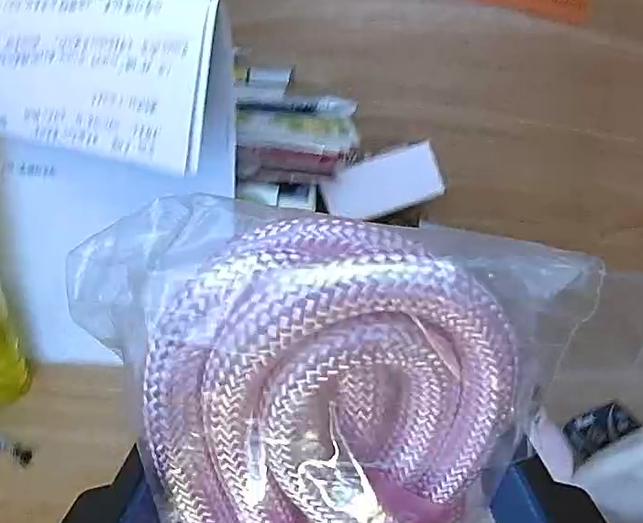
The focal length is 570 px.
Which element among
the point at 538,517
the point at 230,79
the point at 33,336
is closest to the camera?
the point at 538,517

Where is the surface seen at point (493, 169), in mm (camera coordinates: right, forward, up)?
(129, 410, 71)

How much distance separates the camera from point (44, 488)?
0.238 m

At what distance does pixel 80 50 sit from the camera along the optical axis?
199 millimetres

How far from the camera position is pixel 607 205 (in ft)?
1.413

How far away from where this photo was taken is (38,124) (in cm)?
21.9

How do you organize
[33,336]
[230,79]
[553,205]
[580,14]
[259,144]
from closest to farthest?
[230,79] < [259,144] < [33,336] < [580,14] < [553,205]

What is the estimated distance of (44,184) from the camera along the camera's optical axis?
0.265 m

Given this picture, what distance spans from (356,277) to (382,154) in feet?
0.838

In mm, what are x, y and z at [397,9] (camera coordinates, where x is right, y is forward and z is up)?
(50, 349, 169)

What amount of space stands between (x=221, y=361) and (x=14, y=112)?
0.193 m

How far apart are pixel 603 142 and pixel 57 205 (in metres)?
0.389

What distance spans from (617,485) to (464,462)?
189 mm

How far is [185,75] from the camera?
19.6cm

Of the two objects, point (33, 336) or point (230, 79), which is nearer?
point (230, 79)

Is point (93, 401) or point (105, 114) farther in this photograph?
point (93, 401)

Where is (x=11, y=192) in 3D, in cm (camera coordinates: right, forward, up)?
(-16.4, 26.6, 3.8)

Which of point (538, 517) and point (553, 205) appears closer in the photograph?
point (538, 517)

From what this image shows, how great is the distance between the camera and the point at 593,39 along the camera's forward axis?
0.361 m

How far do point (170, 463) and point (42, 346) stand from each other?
0.262m

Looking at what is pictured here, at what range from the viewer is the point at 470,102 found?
384mm

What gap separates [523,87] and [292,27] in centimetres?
17.0

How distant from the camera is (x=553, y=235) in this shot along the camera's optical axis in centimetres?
44.0
